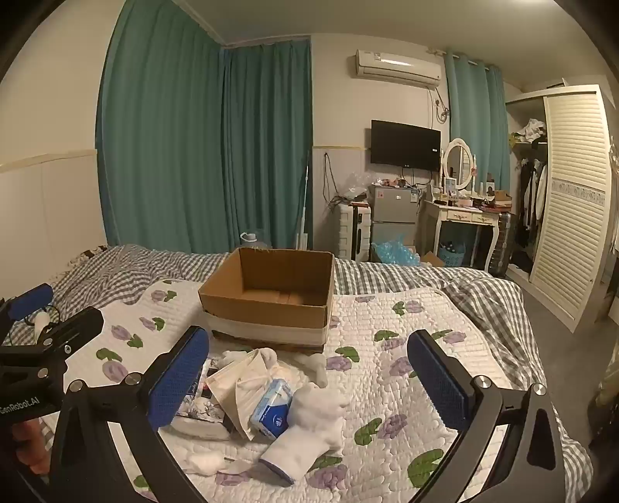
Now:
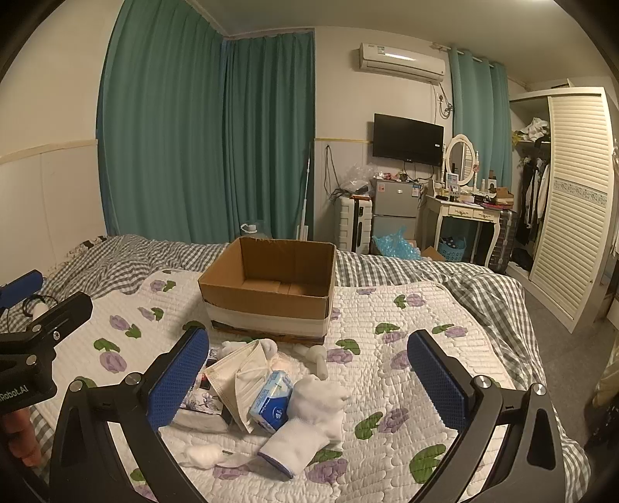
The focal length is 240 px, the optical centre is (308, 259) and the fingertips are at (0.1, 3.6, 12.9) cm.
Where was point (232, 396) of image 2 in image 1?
[233, 405]
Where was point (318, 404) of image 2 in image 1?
[317, 411]
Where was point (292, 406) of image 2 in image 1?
[292, 413]
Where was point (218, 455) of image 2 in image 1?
[220, 462]
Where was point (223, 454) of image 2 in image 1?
[224, 461]
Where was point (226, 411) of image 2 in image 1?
[228, 419]
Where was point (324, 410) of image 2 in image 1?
[323, 417]
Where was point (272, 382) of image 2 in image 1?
[272, 391]
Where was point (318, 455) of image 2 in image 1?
[318, 461]
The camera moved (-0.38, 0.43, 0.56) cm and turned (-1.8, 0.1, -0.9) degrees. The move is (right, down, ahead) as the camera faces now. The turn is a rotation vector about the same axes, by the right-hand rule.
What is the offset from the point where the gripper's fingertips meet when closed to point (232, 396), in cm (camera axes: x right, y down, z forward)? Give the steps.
Match in image 1: (233, 405)
Lens distortion: too large to triangulate
Depth by eye ≈ 24.2 cm
Right of the camera ≈ -9.1 cm
Down from the camera ≈ 16.4 cm
Offset = (right, down, depth) - fingertips = (-9.1, 16.4, 24.2) - (0.1, 3.6, 12.9) = (-9.2, 12.8, 11.3) cm
Between the fingers? no
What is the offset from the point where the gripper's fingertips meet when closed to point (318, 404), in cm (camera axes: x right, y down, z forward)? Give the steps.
Match in image 1: (317, 411)
Lens distortion: too large to triangulate
Depth by eye ≈ 24.7 cm
Right of the camera ≈ 1.1 cm
Down from the camera ≈ 17.2 cm
Offset = (right, down, depth) - fingertips = (1.1, 17.2, 24.7) - (0.1, 3.6, 12.9) = (1.0, 13.6, 11.8) cm
Between the fingers? no
